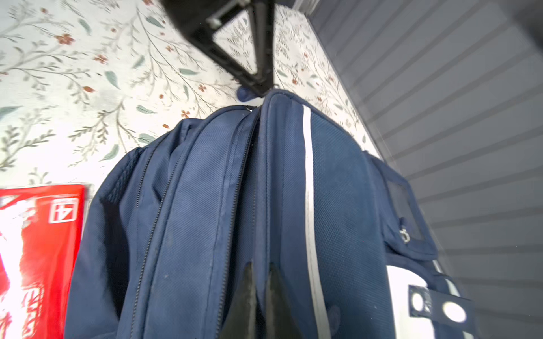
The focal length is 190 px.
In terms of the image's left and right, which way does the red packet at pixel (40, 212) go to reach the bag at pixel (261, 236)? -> Right
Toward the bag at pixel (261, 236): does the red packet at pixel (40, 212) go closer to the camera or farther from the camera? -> Closer
